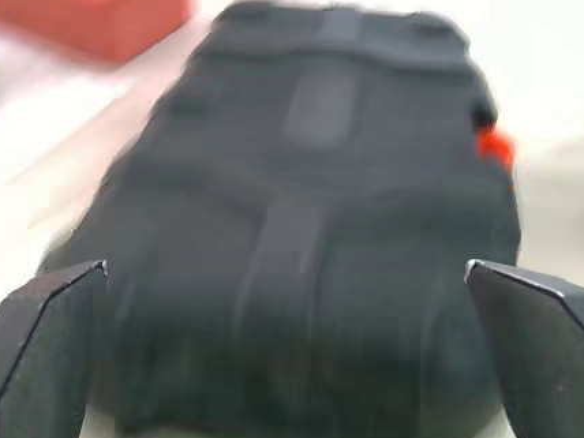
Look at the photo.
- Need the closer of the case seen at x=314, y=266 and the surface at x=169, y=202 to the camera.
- The case seen at x=314, y=266 sits closer.
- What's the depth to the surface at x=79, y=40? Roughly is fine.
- Depth: 35 cm.
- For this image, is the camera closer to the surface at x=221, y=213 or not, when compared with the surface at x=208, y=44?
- yes
